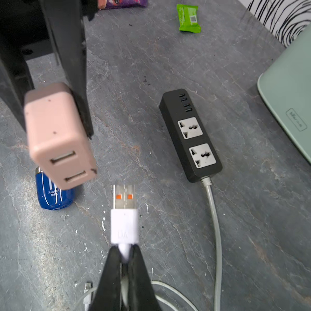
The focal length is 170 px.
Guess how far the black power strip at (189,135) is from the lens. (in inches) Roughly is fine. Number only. 12
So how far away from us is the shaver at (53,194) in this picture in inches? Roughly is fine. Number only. 9
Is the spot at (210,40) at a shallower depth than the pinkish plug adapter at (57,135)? no
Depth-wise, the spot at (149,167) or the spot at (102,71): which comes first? spot at (149,167)
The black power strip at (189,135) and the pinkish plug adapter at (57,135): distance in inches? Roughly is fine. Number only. 10
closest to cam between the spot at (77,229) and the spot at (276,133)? spot at (77,229)
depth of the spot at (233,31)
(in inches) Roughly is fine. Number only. 19
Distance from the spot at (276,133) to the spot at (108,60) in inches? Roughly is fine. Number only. 14
